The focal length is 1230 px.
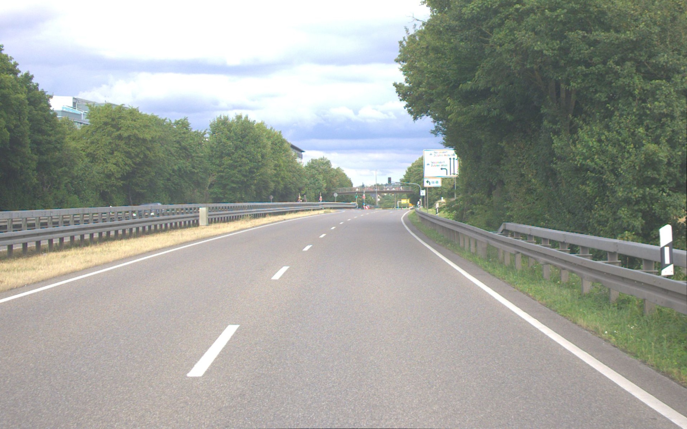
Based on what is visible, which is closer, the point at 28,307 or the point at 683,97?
the point at 28,307

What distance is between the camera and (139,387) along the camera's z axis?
962 centimetres

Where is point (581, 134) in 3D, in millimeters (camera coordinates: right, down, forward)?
(5749, -1798, 29267)

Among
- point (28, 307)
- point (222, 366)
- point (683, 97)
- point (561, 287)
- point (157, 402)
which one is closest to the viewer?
point (157, 402)

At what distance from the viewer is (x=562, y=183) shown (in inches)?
1302

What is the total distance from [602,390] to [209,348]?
407cm

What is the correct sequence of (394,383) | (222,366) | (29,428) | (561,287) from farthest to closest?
(561,287)
(222,366)
(394,383)
(29,428)

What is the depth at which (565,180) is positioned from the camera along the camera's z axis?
3289cm

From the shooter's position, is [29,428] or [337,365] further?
[337,365]

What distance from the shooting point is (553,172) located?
33591 mm

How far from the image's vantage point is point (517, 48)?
28.2m

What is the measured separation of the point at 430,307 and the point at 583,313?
7.21 ft

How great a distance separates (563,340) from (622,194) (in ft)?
44.2

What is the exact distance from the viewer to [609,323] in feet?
45.5

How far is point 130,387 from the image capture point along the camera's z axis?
954cm

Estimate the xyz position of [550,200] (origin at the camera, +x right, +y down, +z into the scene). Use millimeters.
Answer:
(6129, -285, 35950)

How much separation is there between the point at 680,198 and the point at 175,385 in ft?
52.3

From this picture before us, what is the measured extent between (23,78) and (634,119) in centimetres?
4646

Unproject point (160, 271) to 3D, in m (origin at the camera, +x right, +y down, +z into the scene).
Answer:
(-3.51, 1.19, 23.80)

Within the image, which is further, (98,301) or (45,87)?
(45,87)

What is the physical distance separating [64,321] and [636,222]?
1334cm

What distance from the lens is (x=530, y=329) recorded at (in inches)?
542

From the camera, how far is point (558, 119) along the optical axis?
32.5 m
